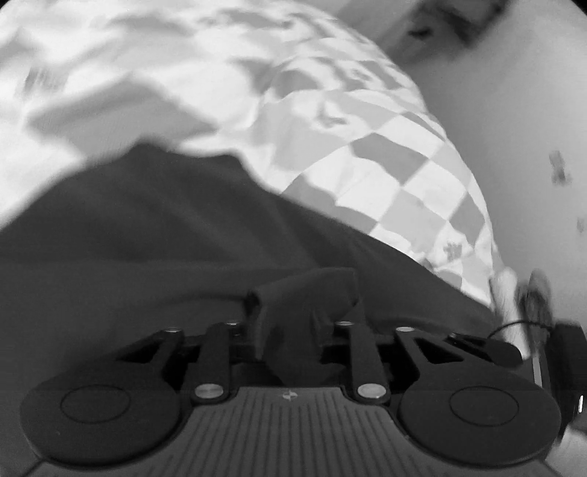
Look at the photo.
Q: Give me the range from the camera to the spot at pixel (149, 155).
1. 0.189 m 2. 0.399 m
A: 1.
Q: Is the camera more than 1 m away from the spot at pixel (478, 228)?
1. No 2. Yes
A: 1.
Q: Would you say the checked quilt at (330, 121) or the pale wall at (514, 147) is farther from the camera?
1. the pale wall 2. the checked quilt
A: 1.
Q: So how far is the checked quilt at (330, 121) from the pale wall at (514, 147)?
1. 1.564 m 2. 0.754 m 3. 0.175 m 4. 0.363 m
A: 1.
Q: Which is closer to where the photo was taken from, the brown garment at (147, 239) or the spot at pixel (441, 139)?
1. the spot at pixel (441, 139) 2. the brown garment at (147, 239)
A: 2.
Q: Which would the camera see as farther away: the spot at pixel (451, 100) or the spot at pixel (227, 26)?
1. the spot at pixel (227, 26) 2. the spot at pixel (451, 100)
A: 2.
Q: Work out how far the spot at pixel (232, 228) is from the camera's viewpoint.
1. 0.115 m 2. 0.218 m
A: 2.
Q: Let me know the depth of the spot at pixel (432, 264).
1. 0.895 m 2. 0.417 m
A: 2.
